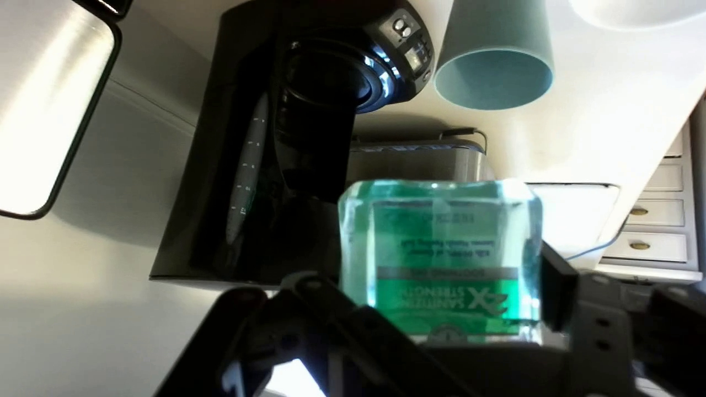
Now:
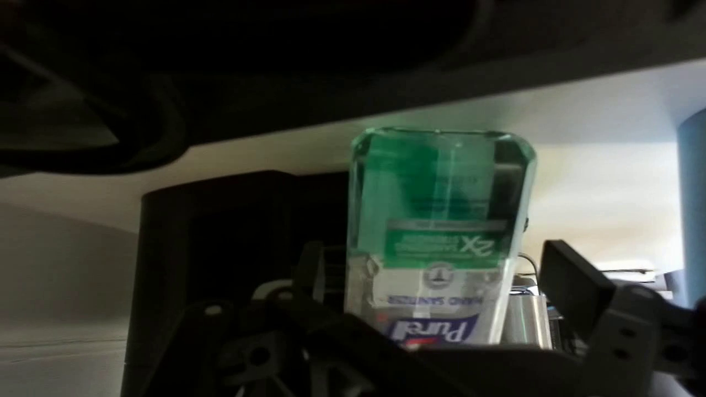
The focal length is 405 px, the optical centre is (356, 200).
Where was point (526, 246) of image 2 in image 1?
[477, 121]
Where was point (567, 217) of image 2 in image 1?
hidden
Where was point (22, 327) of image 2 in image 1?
[153, 90]
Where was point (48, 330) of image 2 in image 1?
[164, 99]
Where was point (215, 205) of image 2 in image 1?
[255, 16]
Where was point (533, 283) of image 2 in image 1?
[478, 147]
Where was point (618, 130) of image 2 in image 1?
out of view
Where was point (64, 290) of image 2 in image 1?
[174, 80]
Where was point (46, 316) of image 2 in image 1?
[164, 90]
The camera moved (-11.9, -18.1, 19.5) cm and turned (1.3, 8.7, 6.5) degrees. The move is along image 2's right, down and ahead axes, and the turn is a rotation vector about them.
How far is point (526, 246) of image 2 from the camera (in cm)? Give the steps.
Same point in image 1: (477, 121)
Lens distortion: small
With the camera's turn undone = (477, 121) rotated by (-1.3, -8.7, -6.5) degrees = (403, 123)
Shift in x = 403 − 526 = -123 px
Pixels from centre = 403 − 356 = 47 px
Depth = (focal length × move right − pixels from centre × move ahead) / shift = (405 × (-11.9) − 47 × 19.5) / (-123) = (-4819.5 − 916.5) / (-123) = -5736 / (-123) = 46.6 cm
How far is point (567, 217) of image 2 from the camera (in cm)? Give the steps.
Same point in image 1: hidden, so can't triangulate
Estimated depth ≈ 33.1 cm
